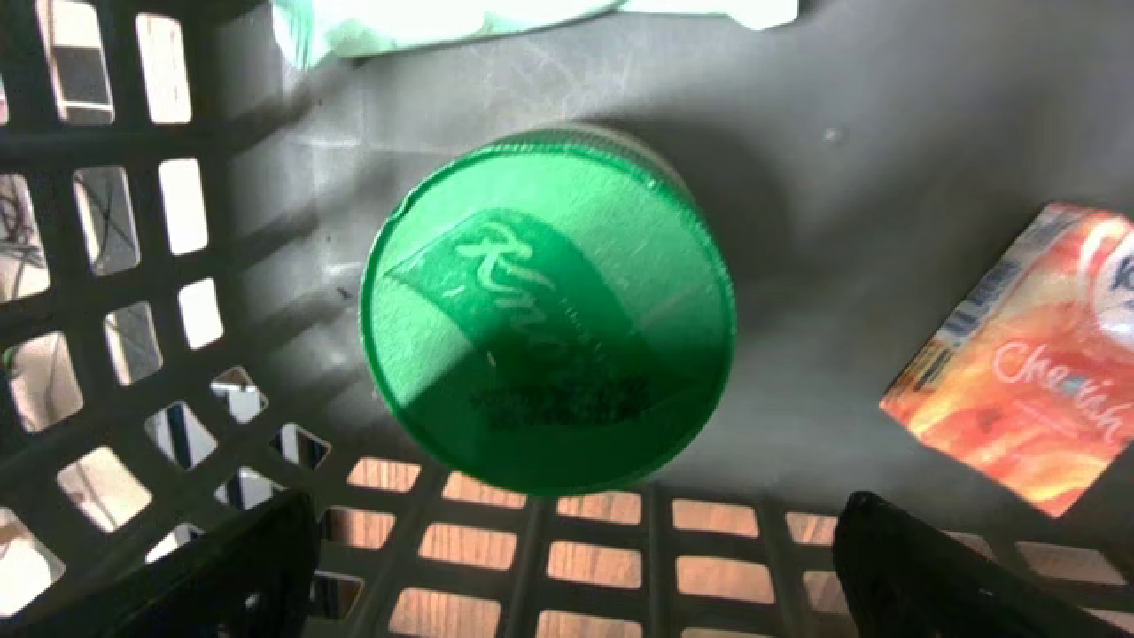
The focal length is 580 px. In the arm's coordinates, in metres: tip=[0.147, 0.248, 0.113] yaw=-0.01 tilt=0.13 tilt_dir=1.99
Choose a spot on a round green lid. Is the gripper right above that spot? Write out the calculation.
Round green lid: pixel (551, 318)
Where the gripper would land: (569, 487)
Gap right in the picture ≈ -0.003 m
Gap up in the picture ≈ 0.032 m
Picture right, in the arm's axes = (cos(yaw), sin(yaw)) = (cos(-0.01), sin(-0.01)) = (1.000, -0.010)
Picture up, in the arm's axes = (-sin(yaw), cos(yaw)) = (0.010, 1.000)
Move = gap right × picture right + gap up × picture up = -0.003 × (1.000, -0.010) + 0.032 × (0.010, 1.000) = (-0.003, 0.032) m
Target = tip + move = (0.147, 0.248) + (-0.003, 0.032) = (0.144, 0.280) m
Distance to move = √((-0.003)² + 0.032²) = 0.032 m
Lined up (within 0.02 m)? 0.032 ≥ 0.02, so no
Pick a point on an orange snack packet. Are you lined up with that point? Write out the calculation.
Orange snack packet: pixel (1026, 362)
Where the gripper would land: (569, 487)
Gap right in the picture ≈ 0.117 m
Gap up in the picture ≈ 0.004 m
Picture right, in the arm's axes = (cos(yaw), sin(yaw)) = (cos(-0.01), sin(-0.01)) = (1.000, -0.010)
Picture up, in the arm's axes = (-sin(yaw), cos(yaw)) = (0.010, 1.000)
Move = gap right × picture right + gap up × picture up = 0.117 × (1.000, -0.010) + 0.004 × (0.010, 1.000) = (0.117, 0.003) m
Target = tip + move = (0.147, 0.248) + (0.117, 0.003) = (0.264, 0.251) m
Distance to move = √(0.117² + 0.003²) = 0.117 m
Lined up (within 0.02 m)? 0.117 ≥ 0.02, so no
